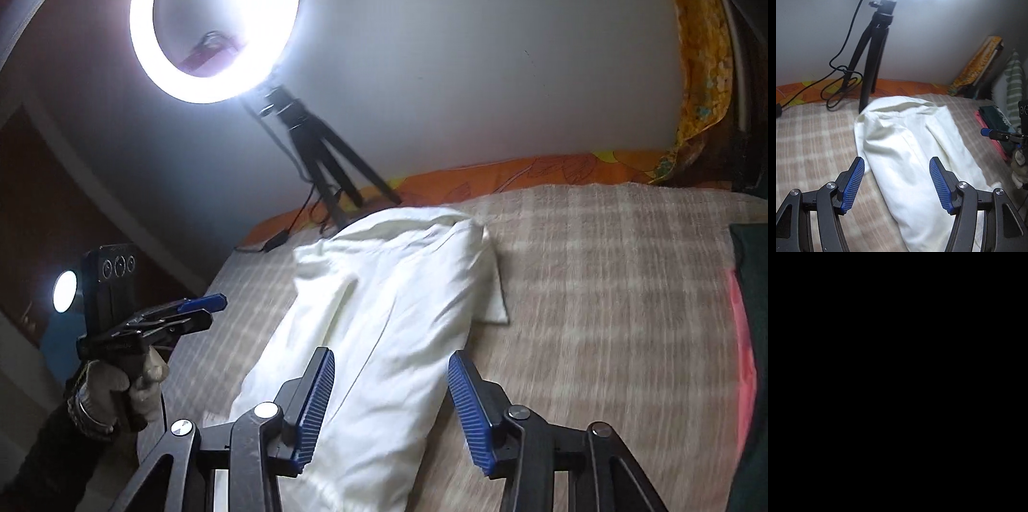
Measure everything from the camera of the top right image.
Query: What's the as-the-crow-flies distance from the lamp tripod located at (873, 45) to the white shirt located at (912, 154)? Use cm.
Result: 17.9 cm
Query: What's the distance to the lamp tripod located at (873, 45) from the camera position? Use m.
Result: 0.176 m
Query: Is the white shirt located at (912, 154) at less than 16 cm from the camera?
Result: nope
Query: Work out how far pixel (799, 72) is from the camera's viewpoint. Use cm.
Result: 18.4 cm
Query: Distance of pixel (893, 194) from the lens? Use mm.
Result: 148 mm
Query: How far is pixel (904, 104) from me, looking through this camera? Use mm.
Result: 255 mm
